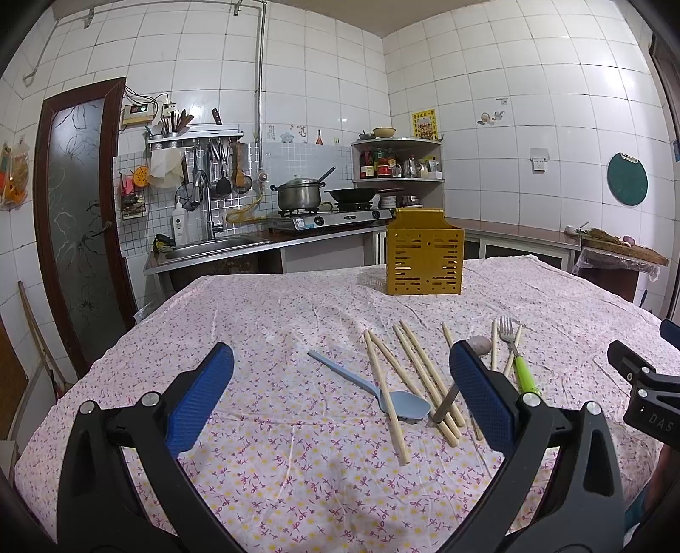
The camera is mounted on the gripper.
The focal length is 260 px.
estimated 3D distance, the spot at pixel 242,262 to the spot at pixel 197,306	27 inches
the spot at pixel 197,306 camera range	18 inches
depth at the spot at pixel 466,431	7 inches
